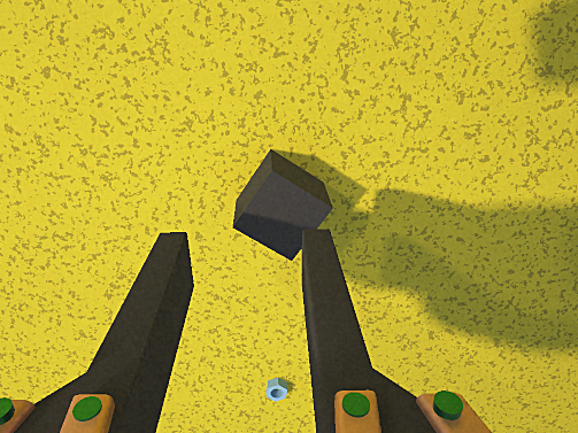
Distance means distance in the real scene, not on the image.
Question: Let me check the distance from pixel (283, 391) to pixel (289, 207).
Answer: 10.9 cm

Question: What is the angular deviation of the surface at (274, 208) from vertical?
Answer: 90 degrees

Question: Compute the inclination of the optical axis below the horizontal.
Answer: 65 degrees

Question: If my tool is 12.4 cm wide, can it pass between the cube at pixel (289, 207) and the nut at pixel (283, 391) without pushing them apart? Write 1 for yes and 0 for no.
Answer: 0

